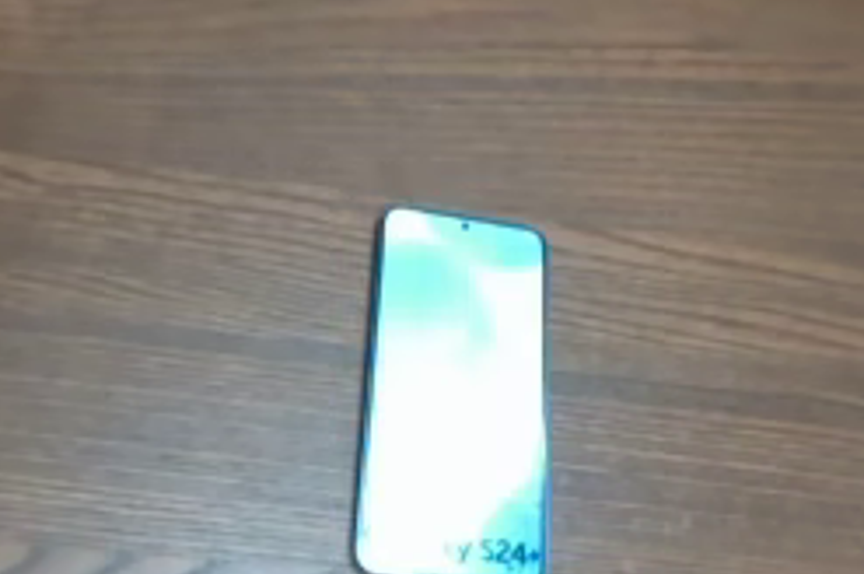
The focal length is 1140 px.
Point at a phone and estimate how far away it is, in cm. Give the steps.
Pixel: (449, 516)
Opposite edges: (365, 391), (542, 405)
Size in pixels = sqrt((542 - 365)**2 + (405 - 391)**2) = 178 px
Actual size ~ 7.5 cm
Distance = focal length * actual size / size in pixels = 1140 * 7.5 / 178 = 48.0 cm
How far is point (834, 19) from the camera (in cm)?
61.4
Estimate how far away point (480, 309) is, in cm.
48.8
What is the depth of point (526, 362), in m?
0.482
